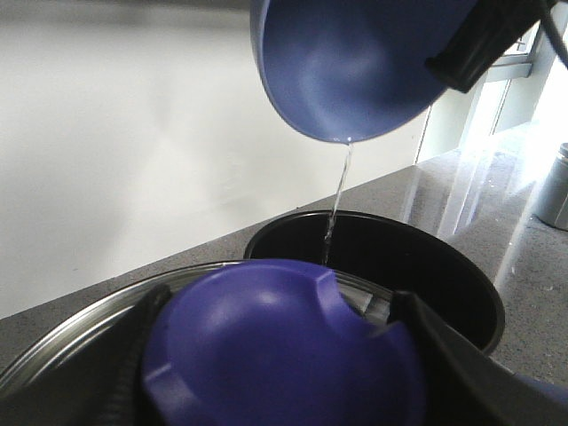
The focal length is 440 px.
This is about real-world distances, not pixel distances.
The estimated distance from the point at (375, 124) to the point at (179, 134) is 236 millimetres.
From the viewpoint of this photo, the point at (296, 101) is 273 millimetres away.
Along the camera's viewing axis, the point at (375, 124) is 294 millimetres out.
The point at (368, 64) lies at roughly 299 millimetres from the camera.
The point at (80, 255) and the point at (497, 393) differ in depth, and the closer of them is the point at (497, 393).
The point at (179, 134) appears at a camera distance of 457 millimetres.
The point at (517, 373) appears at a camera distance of 416 millimetres.
